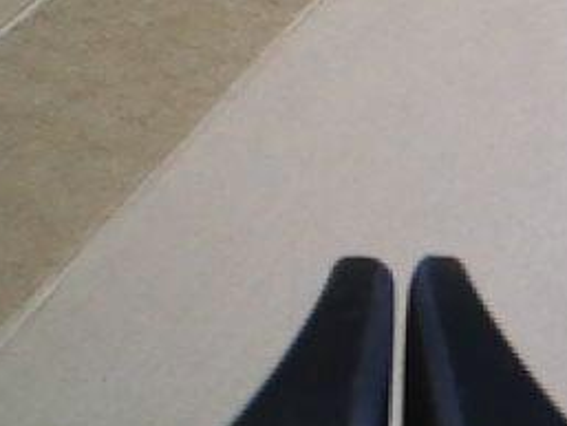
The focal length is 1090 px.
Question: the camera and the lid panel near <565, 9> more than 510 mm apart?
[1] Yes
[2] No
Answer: 2

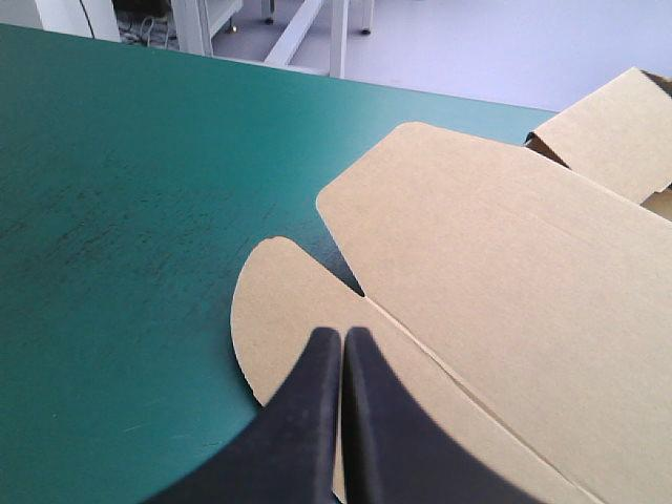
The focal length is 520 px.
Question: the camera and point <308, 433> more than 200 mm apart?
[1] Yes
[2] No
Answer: 2

